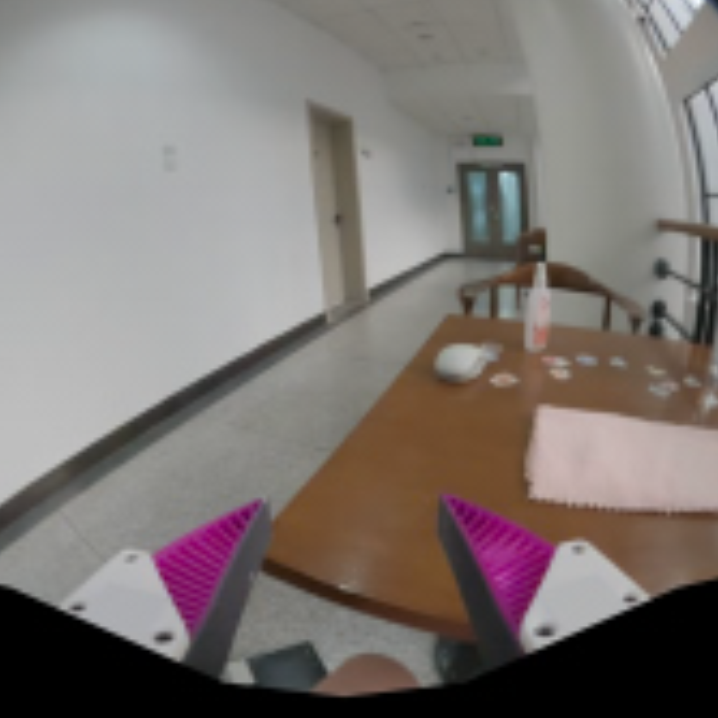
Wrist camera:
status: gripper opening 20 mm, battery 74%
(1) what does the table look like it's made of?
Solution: wood, by the look of it
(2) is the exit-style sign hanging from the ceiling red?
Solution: no, it's green
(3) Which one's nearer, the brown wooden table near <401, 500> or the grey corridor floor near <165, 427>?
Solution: brown wooden table
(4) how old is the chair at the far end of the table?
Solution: can't tell its age from a photo.
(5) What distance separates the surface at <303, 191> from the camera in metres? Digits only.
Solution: 2.93
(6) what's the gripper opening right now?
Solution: 20 mm
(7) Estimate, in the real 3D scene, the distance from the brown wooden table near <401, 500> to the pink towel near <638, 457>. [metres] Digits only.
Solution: 0.26
